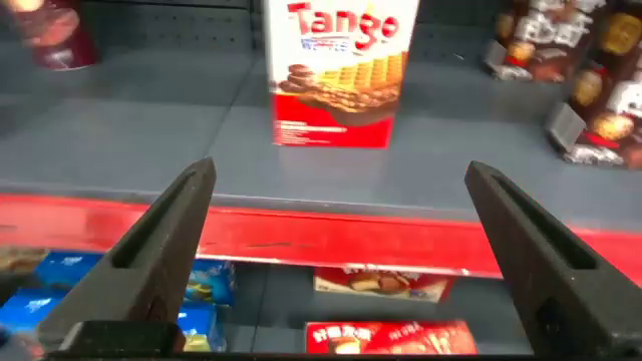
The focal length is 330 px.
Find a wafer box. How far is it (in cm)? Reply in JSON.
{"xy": [339, 65], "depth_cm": 24.2}
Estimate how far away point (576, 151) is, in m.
0.279
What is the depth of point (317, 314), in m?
0.621
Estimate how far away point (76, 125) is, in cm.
31.3
